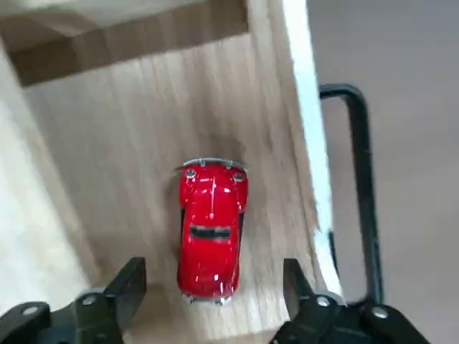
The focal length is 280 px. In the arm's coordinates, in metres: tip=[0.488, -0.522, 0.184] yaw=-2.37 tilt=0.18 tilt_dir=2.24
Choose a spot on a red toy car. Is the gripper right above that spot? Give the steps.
Red toy car: pixel (211, 236)
Where the gripper would land: (216, 260)
Offset right in the image ≈ -0.003 m
Offset up in the image ≈ 0.014 m
Image right, in the arm's axes = (cos(yaw), sin(yaw)) = (cos(-2.37), sin(-2.37)) = (-0.717, -0.697)
Image up, in the arm's axes = (-sin(yaw), cos(yaw)) = (0.697, -0.717)
Move = offset right × image right + offset up × image up = -0.003 × (-0.717, -0.697) + 0.014 × (0.697, -0.717) = (0.012, -0.008) m
New position = tip + move = (0.488, -0.522) + (0.012, -0.008) = (0.500, -0.530) m
Length of the move = √(0.012² + (-0.008)²) = 0.014 m
Lined up (within 0.02 m)? 0.014 < 0.02, so yes
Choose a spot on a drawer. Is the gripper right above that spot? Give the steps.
Drawer: pixel (135, 164)
Where the gripper would land: (216, 260)
Offset right in the image ≈ -0.059 m
Offset up in the image ≈ 0.046 m
Image right, in the arm's axes = (cos(yaw), sin(yaw)) = (cos(-2.37), sin(-2.37)) = (-0.717, -0.697)
Image up, in the arm's axes = (-sin(yaw), cos(yaw)) = (0.697, -0.717)
Move = offset right × image right + offset up × image up = -0.059 × (-0.717, -0.697) + 0.046 × (0.697, -0.717) = (0.074, 0.008) m
New position = tip + move = (0.488, -0.522) + (0.074, 0.008) = (0.562, -0.514) m
Length of the move = √(0.074² + 0.008²) = 0.074 m
Lined up (within 0.02 m)? 0.074 ≥ 0.02, so no
